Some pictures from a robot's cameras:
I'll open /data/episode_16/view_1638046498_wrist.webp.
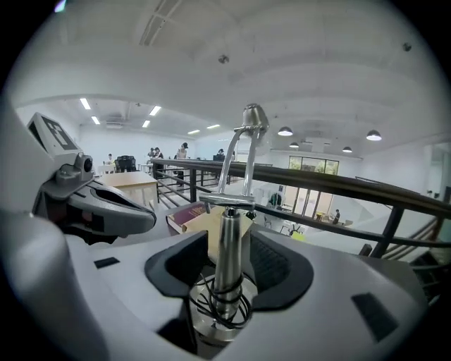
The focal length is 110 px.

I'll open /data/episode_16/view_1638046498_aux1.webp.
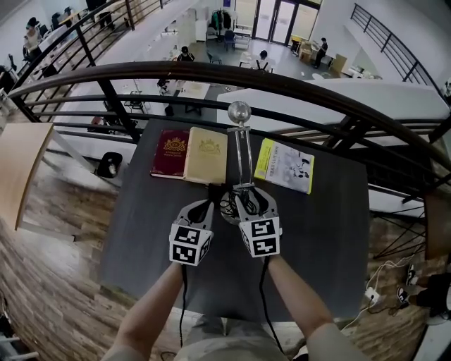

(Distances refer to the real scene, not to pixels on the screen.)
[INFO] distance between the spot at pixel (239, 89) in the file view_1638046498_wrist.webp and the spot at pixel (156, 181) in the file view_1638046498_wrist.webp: 3.92 m.
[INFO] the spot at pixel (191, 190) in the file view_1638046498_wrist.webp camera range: 1.02 m.
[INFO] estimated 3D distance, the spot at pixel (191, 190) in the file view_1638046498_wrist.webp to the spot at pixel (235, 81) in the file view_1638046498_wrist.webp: 3.69 m.
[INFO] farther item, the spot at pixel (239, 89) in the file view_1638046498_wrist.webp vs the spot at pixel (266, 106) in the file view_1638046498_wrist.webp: The spot at pixel (266, 106) in the file view_1638046498_wrist.webp.
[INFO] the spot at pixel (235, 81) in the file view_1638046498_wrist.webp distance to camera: 2.67 m.
